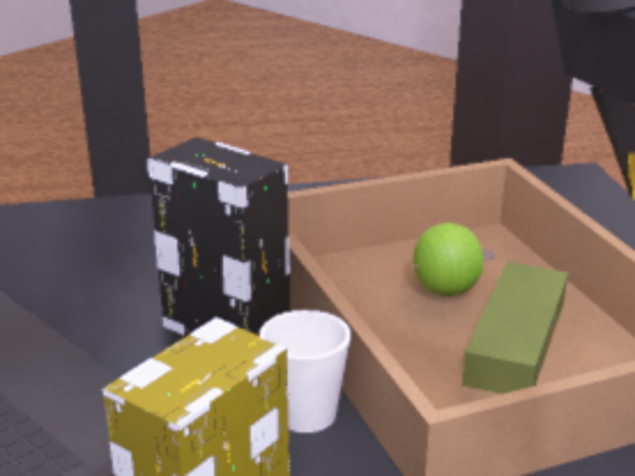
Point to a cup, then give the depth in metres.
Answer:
(311, 373), 0.813 metres

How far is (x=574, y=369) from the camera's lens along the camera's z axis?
0.92 m

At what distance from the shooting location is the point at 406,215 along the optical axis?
1.13 m

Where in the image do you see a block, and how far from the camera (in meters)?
(514, 329), 0.917 meters

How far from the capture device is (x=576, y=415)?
2.596ft

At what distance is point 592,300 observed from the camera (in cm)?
102.9

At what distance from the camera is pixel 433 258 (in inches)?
39.38

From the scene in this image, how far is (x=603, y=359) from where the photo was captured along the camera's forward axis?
0.94m

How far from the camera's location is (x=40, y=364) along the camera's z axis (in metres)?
0.92

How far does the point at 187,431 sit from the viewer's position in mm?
619
